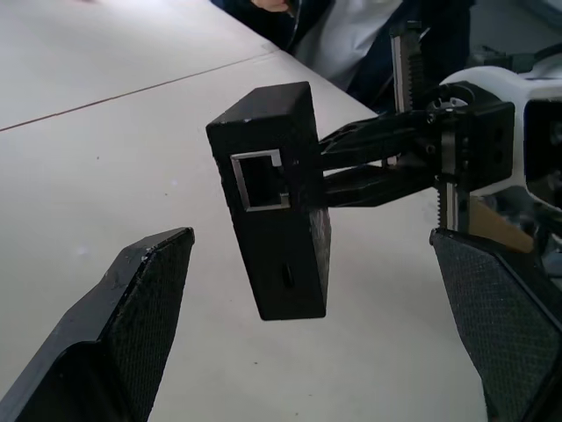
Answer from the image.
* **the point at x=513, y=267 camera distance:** 67 millimeters.
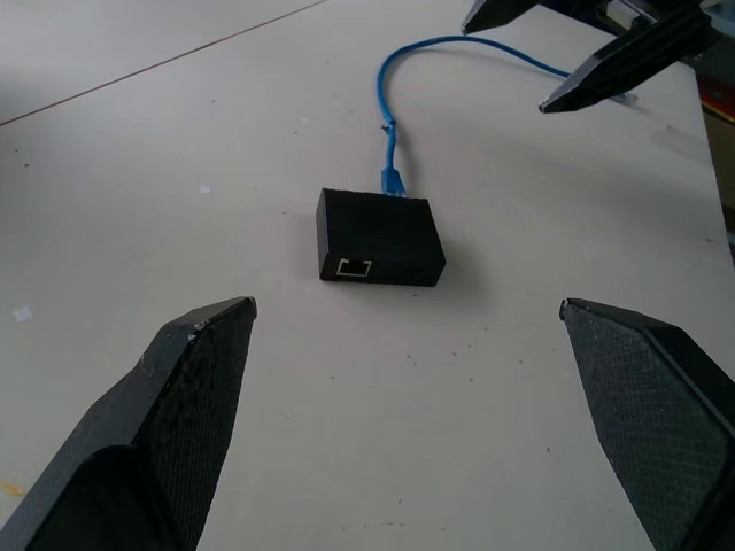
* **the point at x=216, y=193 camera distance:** 229 millimeters.
